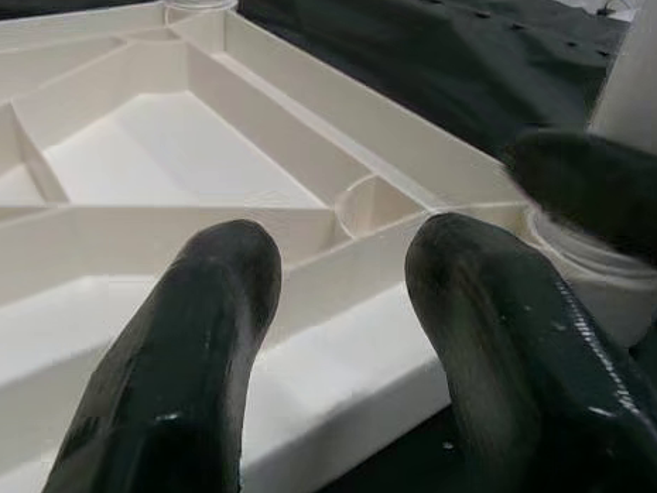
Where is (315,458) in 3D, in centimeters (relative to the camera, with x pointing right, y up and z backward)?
(-0.3, -5.4, -15.1)

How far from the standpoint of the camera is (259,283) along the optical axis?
0.290 ft

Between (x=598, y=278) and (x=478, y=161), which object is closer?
(x=598, y=278)

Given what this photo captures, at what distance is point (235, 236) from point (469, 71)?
334 millimetres

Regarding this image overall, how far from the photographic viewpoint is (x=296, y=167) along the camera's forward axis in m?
0.263

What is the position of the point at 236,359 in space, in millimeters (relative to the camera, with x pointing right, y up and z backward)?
(-11, -13, -68)

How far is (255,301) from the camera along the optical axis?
0.084 m

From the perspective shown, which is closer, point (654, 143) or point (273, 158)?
point (654, 143)

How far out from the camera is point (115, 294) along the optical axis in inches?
7.79

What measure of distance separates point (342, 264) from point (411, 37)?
0.299 m

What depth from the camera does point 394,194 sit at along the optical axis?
0.224 meters

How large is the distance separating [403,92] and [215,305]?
30.2cm

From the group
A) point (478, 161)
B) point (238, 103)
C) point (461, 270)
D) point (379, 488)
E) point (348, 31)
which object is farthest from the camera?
point (348, 31)

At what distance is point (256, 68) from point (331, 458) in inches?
9.78

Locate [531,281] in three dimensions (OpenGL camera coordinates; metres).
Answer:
(0.024, -0.004, -0.071)

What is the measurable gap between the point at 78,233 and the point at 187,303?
144 millimetres

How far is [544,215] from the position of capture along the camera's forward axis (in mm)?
189

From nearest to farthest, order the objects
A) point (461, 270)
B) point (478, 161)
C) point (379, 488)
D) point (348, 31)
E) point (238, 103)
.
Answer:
point (461, 270), point (379, 488), point (478, 161), point (238, 103), point (348, 31)

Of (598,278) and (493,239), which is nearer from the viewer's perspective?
(493,239)

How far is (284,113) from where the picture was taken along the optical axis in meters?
0.272

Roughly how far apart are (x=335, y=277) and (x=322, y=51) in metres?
0.250

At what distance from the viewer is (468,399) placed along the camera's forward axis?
79 mm

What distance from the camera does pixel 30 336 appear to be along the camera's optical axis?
18.0cm
